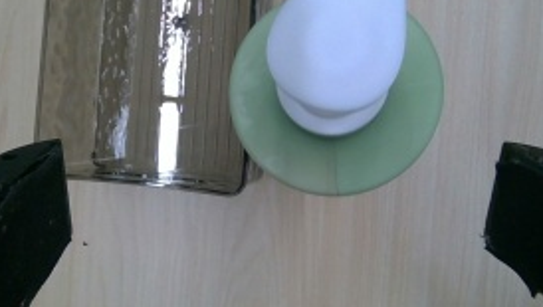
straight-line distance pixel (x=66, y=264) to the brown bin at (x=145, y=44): 0.211 m.
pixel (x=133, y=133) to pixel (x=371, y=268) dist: 0.224 m.
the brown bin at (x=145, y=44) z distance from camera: 0.361 m.
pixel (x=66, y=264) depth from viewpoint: 0.380 m.
